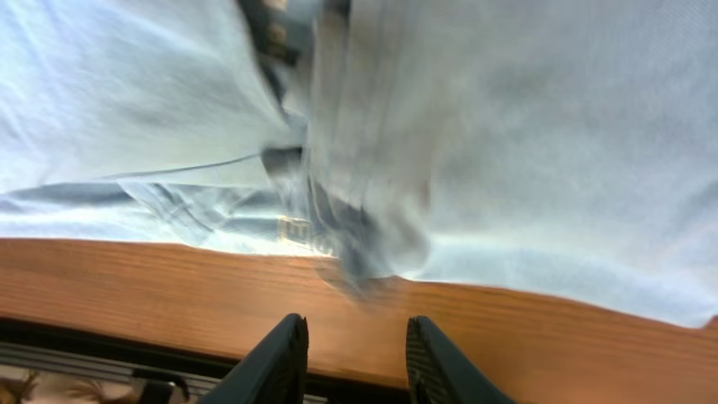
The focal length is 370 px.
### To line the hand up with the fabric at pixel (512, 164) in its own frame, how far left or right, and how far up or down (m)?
right: 0.061 m / up: 0.025 m

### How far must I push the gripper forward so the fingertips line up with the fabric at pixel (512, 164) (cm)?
6.4 cm

